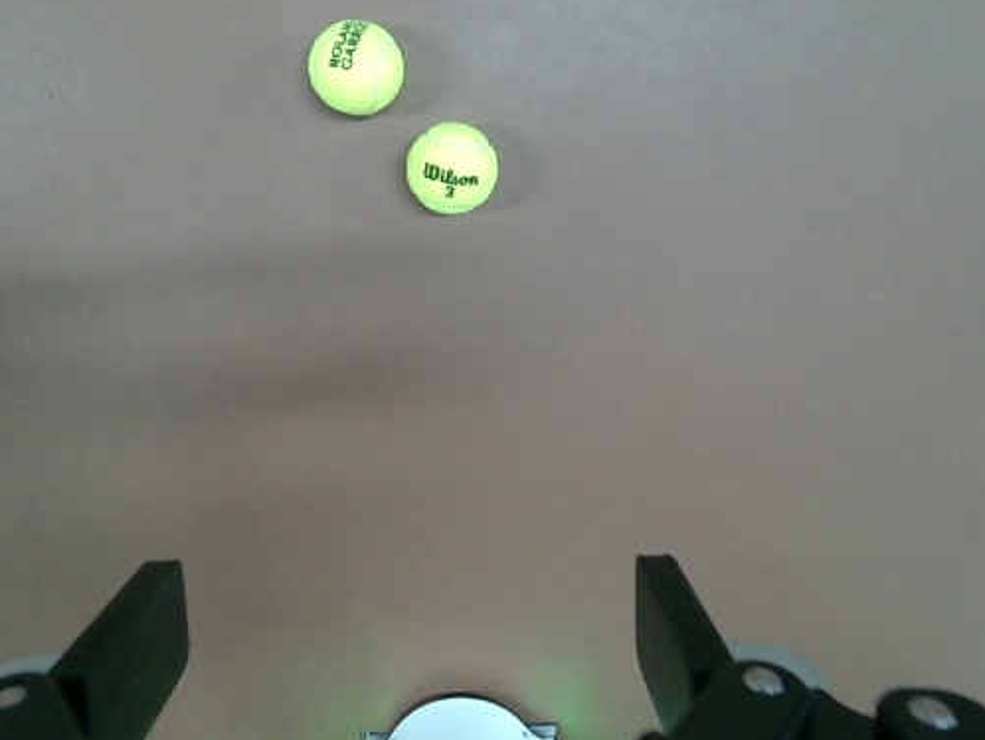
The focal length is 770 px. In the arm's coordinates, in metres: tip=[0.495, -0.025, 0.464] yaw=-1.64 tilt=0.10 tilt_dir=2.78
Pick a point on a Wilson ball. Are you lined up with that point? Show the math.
Wilson ball: pixel (451, 171)
Going straight down, the gripper lands at: (459, 244)
Gap right in the image ≈ -0.003 m
Gap up in the image ≈ 0.062 m
Image right, in the arm's axes = (cos(yaw), sin(yaw)) = (cos(-1.64), sin(-1.64)) = (-0.069, -0.998)
Image up, in the arm's axes = (-sin(yaw), cos(yaw)) = (0.998, -0.069)
Move = gap right × image right + gap up × image up = -0.003 × (-0.069, -0.998) + 0.062 × (0.998, -0.069) = (0.062, -0.001) m
Goal = tip + move = (0.495, -0.025) + (0.062, -0.001) = (0.557, -0.026) m
Distance to move = √(0.062² + (-0.001)²) = 0.062 m
Lined up (within 0.02 m)? 0.062 ≥ 0.02, so no
